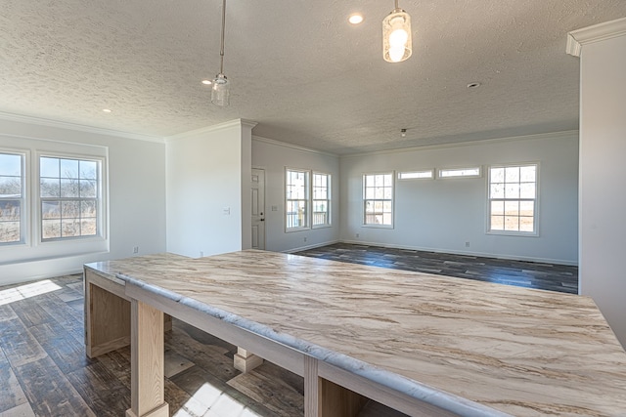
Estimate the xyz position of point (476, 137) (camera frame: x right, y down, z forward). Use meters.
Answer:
(3.36, -1.47, 6.04)

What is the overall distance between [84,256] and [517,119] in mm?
7556

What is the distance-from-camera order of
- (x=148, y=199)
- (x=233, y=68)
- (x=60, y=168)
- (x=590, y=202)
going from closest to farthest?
1. (x=590, y=202)
2. (x=233, y=68)
3. (x=60, y=168)
4. (x=148, y=199)

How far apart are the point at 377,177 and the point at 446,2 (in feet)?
20.1

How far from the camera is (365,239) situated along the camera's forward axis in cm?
809

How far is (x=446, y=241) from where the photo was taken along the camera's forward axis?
6.90 m

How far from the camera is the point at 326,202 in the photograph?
8.16m

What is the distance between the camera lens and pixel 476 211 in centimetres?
652

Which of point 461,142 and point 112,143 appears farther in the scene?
point 461,142

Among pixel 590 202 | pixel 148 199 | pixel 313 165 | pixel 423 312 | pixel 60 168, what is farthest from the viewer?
pixel 313 165

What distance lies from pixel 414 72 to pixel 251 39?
1.63 meters

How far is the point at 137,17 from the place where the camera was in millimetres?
2053

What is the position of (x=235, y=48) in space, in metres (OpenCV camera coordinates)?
(-0.65, -1.34, 2.46)

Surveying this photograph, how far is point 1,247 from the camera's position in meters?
4.33

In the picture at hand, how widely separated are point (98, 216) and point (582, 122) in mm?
6744

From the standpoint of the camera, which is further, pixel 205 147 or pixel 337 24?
pixel 205 147

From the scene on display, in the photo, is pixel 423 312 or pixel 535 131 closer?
pixel 423 312

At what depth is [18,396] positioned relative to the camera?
6.34 feet

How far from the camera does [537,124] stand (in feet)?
16.5

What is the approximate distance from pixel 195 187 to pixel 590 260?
545 cm

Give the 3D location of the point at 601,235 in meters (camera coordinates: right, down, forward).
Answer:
(2.07, 0.20, 2.11)

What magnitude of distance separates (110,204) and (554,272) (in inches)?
310

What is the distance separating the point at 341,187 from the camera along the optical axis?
8508mm
